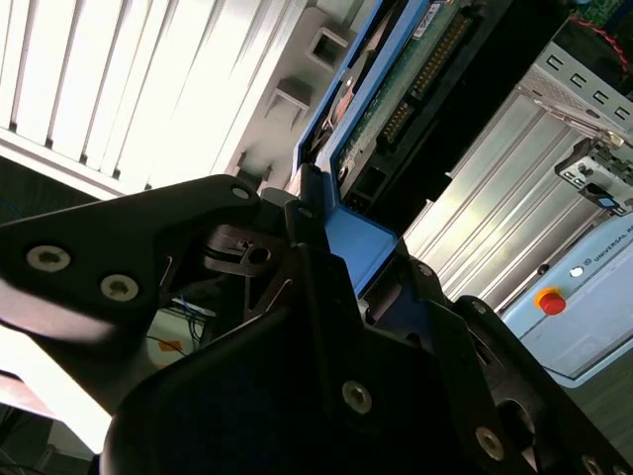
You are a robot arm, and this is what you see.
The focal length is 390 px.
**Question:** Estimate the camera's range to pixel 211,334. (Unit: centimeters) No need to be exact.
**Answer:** 137

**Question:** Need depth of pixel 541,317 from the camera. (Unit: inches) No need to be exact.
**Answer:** 21

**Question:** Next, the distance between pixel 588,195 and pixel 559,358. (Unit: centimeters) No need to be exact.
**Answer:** 36

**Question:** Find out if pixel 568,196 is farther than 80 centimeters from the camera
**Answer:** nope

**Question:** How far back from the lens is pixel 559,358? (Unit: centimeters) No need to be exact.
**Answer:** 59

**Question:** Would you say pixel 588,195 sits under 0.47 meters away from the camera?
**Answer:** yep

